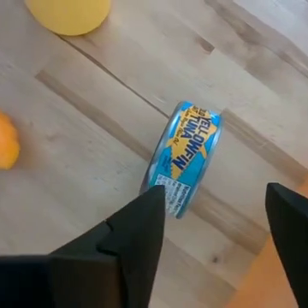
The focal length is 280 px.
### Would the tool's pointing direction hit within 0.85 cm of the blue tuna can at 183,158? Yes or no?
No

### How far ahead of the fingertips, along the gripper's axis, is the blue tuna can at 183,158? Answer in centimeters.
6.4 cm

